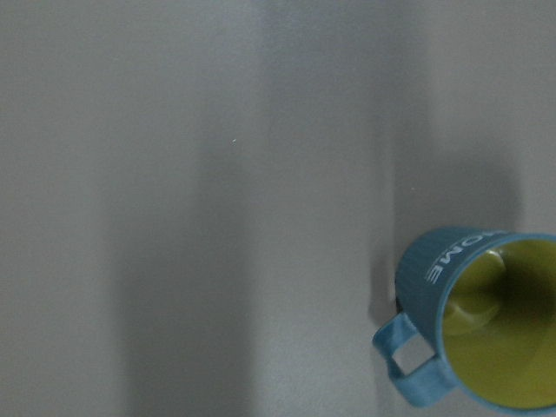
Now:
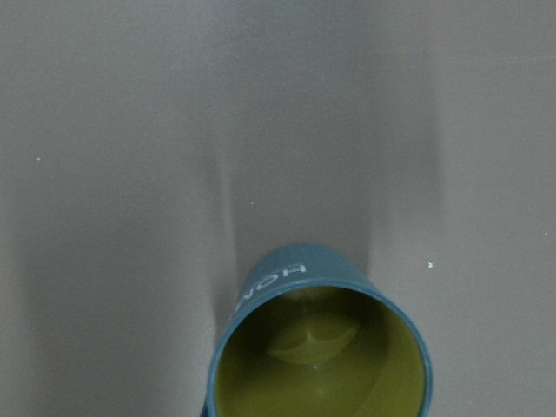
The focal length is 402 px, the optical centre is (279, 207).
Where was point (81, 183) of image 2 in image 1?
[267, 164]
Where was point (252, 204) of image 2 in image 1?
[412, 190]
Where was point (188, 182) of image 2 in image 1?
[358, 168]
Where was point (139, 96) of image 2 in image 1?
[323, 94]
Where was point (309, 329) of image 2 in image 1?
[456, 305]
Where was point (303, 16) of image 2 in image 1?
[467, 33]
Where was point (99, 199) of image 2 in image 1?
[281, 178]
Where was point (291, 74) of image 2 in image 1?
[454, 81]
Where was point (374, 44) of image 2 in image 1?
[528, 59]
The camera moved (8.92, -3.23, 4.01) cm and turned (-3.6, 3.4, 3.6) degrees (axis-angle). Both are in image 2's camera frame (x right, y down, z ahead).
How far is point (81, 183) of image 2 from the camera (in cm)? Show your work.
In image 1: (267, 164)
Lens distortion: small
Corrected for the turn = (267, 164) rotated by (3.6, -3.4, -3.6) degrees = (239, 140)
Shift in x = 239 - 81 = 158 px
Pixels from centre = 239 - 279 = -40 px
Depth = (focal length × move right - pixels from centre × move ahead) / shift = (402 × 8.92 - (-40) × 4.01) / 158 = (3585.84 - (-160.4)) / 158 = 3746.24 / 158 = 23.7 cm
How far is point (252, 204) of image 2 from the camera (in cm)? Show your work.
In image 1: (412, 190)
Lens distortion: small
Corrected for the turn = (412, 190) rotated by (3.6, -3.4, -3.6) degrees = (385, 158)
Shift in x = 385 - 252 = 133 px
Pixels from centre = 385 - 279 = 106 px
Depth = (focal length × move right - pixels from centre × move ahead) / shift = (402 × 8.92 - 106 × 4.01) / 133 = (3585.84 - 425.06) / 133 = 3160.78 / 133 = 23.8 cm
